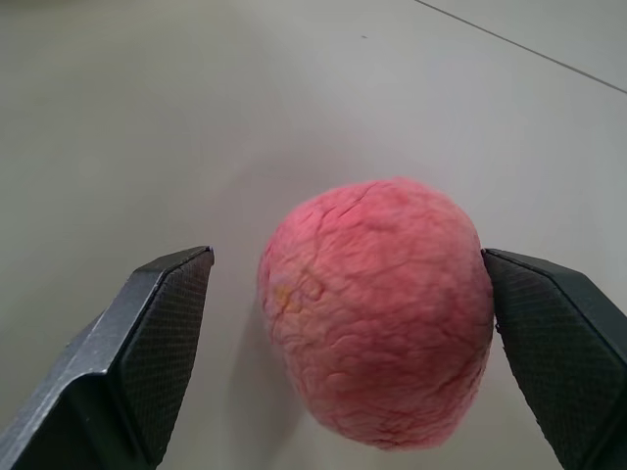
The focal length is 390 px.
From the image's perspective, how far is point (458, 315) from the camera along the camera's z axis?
7.7cm

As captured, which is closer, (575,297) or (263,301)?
(575,297)

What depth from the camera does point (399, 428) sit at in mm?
79

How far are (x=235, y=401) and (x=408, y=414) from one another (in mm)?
47

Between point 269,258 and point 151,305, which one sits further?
point 269,258

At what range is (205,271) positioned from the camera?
0.091m

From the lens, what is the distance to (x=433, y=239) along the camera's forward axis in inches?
3.12

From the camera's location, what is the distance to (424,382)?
0.075 meters

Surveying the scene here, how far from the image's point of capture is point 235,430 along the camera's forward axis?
0.327ft

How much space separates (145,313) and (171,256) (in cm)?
2.1

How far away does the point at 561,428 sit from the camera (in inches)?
2.66

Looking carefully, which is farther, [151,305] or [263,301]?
[263,301]

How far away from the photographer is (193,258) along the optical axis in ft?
0.276

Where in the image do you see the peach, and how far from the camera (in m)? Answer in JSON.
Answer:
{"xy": [377, 308], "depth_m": 0.073}

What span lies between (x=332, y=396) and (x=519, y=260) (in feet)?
0.159

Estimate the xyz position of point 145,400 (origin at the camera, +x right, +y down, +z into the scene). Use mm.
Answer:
(-27, 28, 63)

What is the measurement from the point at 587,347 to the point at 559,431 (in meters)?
0.018

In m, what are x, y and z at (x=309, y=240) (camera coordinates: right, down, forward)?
(0.000, 0.001, 0.084)
